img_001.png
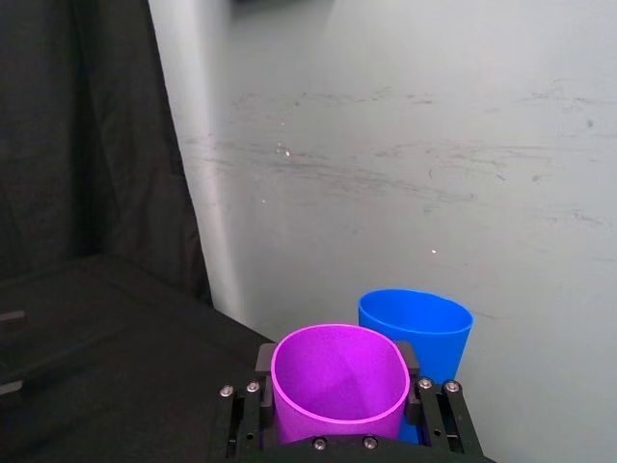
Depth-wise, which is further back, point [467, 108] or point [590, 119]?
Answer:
Point [467, 108].
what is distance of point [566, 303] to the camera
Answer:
52.2 centimetres.
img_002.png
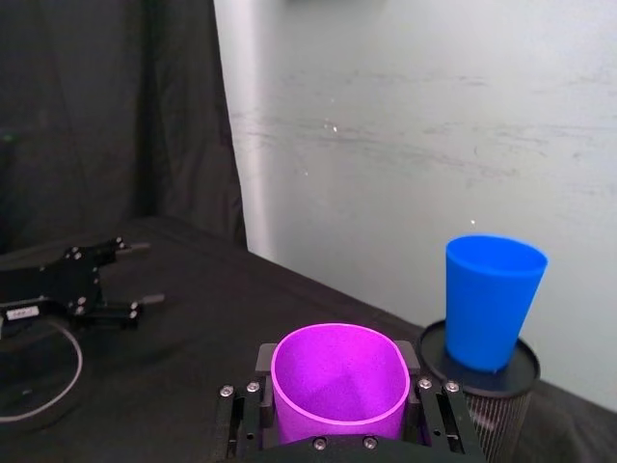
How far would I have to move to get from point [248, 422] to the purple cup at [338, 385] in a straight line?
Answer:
5.3 centimetres.
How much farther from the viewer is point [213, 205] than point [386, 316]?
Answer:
49.0 centimetres.
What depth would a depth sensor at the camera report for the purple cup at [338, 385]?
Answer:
16.7 centimetres.
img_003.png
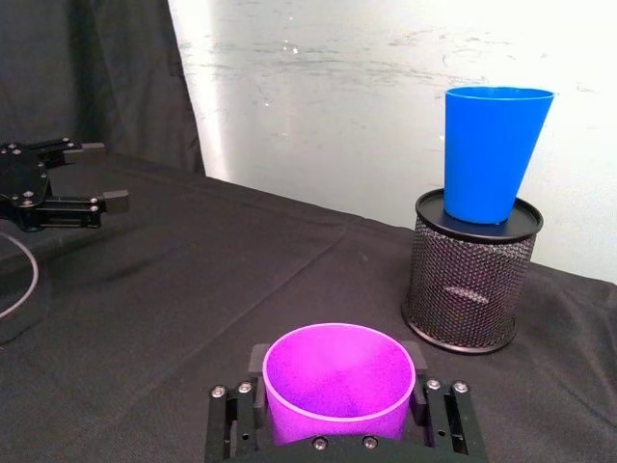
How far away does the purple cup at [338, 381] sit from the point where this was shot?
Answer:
16.4 centimetres.
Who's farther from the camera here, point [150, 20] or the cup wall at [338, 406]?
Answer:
Point [150, 20].
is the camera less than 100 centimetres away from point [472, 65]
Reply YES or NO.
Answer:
YES.
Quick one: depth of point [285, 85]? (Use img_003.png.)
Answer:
82.8 centimetres.
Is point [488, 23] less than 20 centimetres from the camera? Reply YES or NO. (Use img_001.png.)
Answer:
NO.
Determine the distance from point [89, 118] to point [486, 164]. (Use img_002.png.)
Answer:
74.3 centimetres.
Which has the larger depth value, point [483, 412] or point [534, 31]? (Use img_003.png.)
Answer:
Point [534, 31].
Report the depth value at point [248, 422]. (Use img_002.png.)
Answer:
12.6 centimetres.
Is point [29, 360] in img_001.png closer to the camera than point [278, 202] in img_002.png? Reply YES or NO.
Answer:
YES.
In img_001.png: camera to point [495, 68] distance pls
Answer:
49.3 centimetres.
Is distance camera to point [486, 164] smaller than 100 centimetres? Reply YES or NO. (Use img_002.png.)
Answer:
YES.
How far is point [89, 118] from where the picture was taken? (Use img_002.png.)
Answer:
73.3 centimetres.
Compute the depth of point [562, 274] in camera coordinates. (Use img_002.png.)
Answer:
61.8 centimetres.
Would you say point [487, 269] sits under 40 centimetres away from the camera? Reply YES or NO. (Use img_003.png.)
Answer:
YES.
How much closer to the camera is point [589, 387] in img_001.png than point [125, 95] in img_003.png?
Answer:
28.2 centimetres.
